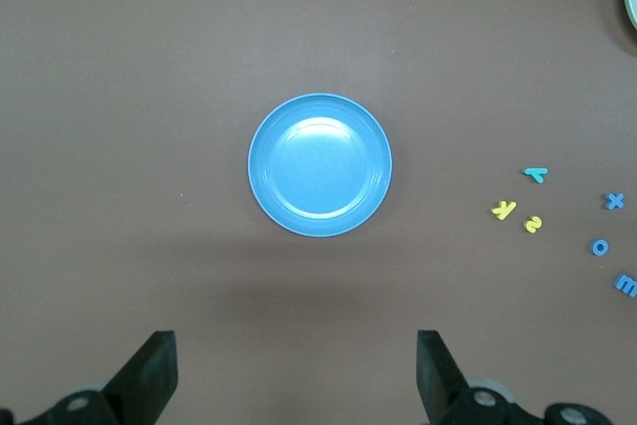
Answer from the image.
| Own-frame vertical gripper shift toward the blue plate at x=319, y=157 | up |
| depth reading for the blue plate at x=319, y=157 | 23 in |
